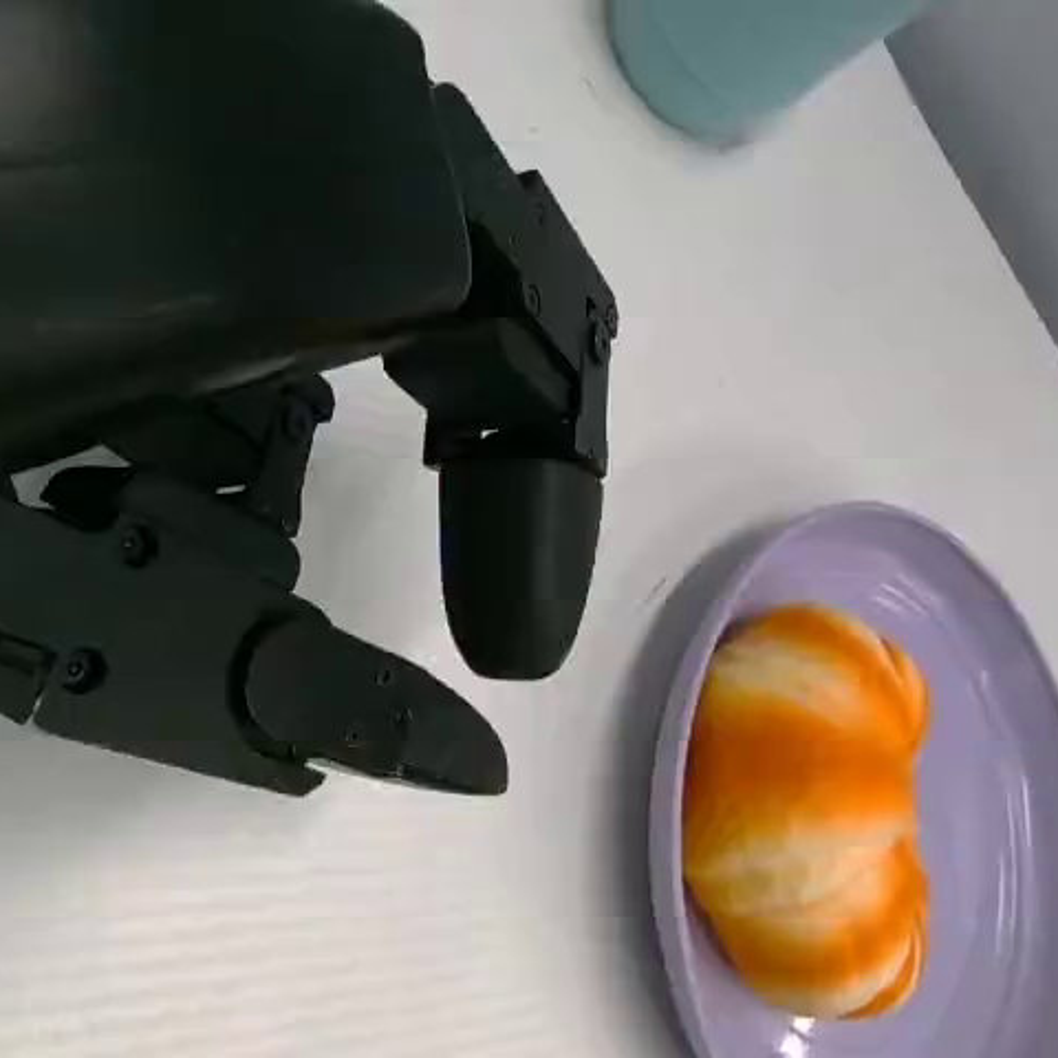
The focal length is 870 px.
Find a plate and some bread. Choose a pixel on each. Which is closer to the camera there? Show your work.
Plate: pixel (1008, 990), depth ≈ 27.7 cm
Bread: pixel (803, 865), depth ≈ 19.8 cm
Depths: 19.8 < 27.7
Closer: bread
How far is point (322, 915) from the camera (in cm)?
18.0
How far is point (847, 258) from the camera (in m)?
0.331
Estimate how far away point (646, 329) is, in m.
0.265
